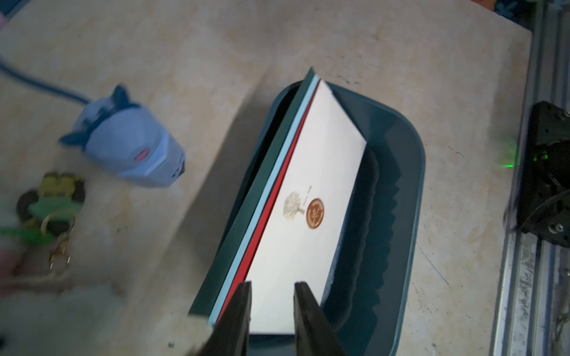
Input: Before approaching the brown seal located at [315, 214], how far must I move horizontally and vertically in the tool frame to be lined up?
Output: 39 mm right; 30 mm down.
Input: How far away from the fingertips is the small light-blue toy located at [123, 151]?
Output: Approx. 148 mm.
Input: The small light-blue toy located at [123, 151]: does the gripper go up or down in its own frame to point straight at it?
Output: Up.
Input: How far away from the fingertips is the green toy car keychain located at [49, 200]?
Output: Approx. 249 mm.
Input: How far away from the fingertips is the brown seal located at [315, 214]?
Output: Approx. 110 mm.
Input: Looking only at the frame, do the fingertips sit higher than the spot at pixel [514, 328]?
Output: Yes.
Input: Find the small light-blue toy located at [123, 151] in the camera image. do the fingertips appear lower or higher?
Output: Lower.
